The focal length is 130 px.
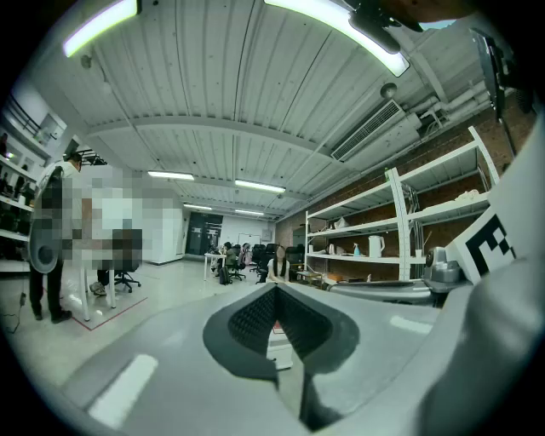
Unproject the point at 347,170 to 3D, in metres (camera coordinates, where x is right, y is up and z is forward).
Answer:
(1.627, 1.143, 2.615)

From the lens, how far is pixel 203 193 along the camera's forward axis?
4486 mm

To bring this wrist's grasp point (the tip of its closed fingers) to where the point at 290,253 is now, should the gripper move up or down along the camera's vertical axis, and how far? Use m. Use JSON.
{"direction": "down", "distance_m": 0.819}

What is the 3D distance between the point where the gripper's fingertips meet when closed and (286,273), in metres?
2.261

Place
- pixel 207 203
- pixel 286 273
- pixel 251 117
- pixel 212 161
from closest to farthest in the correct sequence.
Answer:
pixel 251 117 < pixel 286 273 < pixel 212 161 < pixel 207 203

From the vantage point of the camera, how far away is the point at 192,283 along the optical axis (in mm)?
2716

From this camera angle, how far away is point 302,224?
11.912ft

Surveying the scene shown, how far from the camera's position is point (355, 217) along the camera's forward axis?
2280 mm

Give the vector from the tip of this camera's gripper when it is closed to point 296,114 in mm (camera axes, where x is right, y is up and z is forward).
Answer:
(288, 1536, 1377)

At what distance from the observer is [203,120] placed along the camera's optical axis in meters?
1.466

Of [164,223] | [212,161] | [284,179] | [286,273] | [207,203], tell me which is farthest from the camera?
[207,203]

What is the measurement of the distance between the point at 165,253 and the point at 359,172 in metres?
6.378

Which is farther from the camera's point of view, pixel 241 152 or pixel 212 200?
pixel 212 200

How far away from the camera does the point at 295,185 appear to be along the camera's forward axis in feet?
11.786

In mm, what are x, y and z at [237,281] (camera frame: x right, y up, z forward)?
(-1128, -1791, 3522)

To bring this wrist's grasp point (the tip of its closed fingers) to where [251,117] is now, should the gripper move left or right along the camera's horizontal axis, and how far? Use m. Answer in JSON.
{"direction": "left", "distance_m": 0.355}

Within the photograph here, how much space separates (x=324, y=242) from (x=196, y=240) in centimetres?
524.1

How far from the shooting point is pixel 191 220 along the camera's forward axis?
5.313 meters

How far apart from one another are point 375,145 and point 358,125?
392 millimetres

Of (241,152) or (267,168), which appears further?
(267,168)

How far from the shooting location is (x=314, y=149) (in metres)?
1.937

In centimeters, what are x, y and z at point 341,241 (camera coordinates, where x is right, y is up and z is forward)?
(143.3, -45.1, 263.0)

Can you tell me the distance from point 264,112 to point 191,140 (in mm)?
1466

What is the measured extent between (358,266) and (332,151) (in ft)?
7.205

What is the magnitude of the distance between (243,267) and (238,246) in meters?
1.833

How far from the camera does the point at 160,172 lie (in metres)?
2.219
